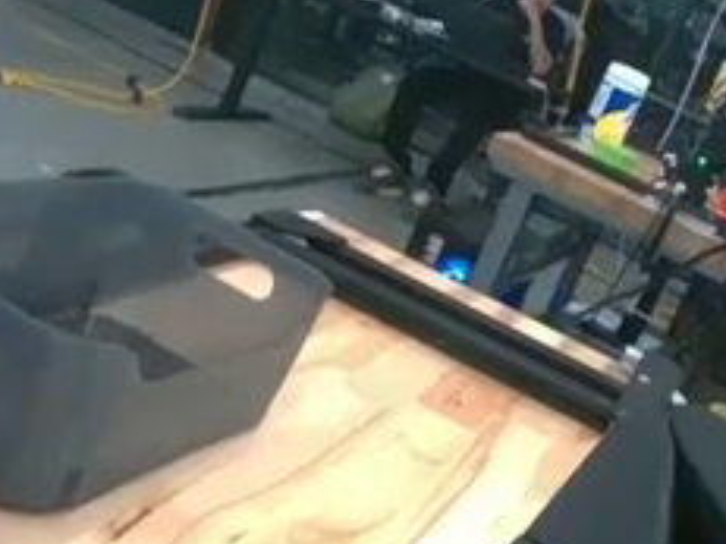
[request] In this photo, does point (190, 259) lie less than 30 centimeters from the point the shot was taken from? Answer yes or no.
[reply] no
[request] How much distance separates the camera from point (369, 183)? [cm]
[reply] roughly 392.2 centimeters
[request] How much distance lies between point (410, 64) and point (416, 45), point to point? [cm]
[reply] roughly 9.4 centimeters
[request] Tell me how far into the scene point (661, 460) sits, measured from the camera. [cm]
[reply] roughly 8.6 centimeters
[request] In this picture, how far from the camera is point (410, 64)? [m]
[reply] roughly 3.785 meters
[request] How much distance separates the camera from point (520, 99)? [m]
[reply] roughly 3.489 meters
